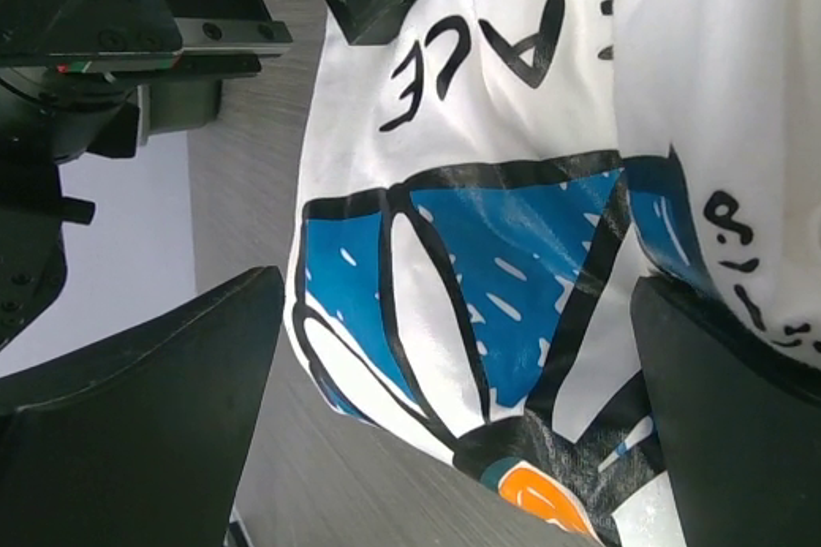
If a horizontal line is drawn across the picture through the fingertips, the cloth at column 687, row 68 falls above it.
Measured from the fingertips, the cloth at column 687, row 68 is 3.2 inches away.
